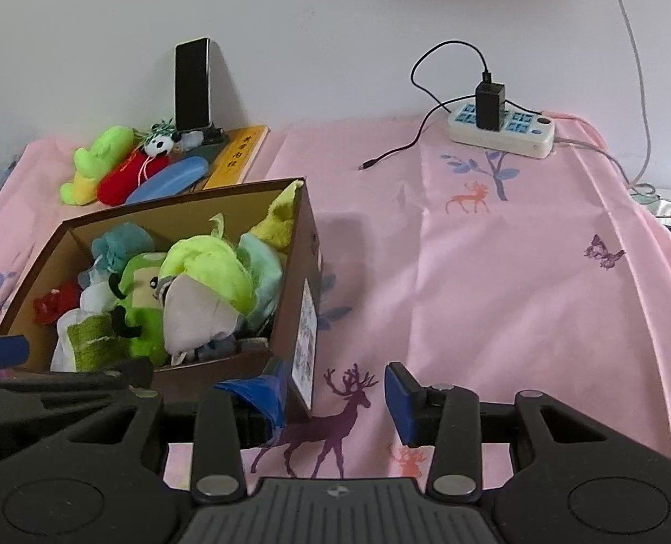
Q1. distance from camera to the point at x=77, y=223?
A1. 43.2 cm

Q2. Find the depth of the point at x=123, y=8.
A2. 55.4 cm

Q3. Along the viewing direction, how far away is the point at x=265, y=219?
A3. 39.2 cm

Q4. Is the point at x=82, y=74 nearer the camera than the point at x=101, y=18 is?
A4. no

Q5. Is it the point at x=332, y=119 or the point at x=265, y=246 that's closer to the camera?
A5. the point at x=265, y=246

Q6. In the actual world, the point at x=265, y=246 is how far from the point at x=77, y=223?
A6. 28.6 cm

Q7. I'd like to know the distance between the point at x=101, y=18 and the point at x=123, y=8.
A7. 5.7 cm

